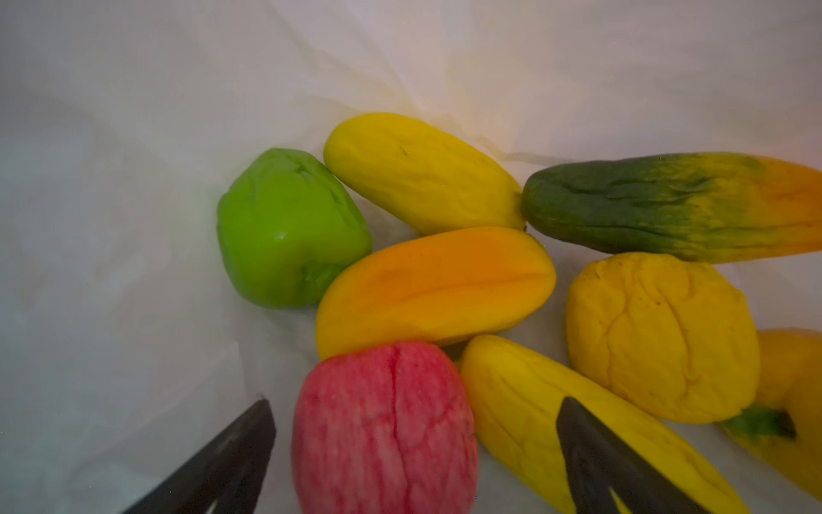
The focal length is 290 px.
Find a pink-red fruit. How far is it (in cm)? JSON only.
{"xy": [382, 426], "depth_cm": 9.0}
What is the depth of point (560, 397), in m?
0.117
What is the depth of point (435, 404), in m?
0.096
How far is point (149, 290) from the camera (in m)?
0.169
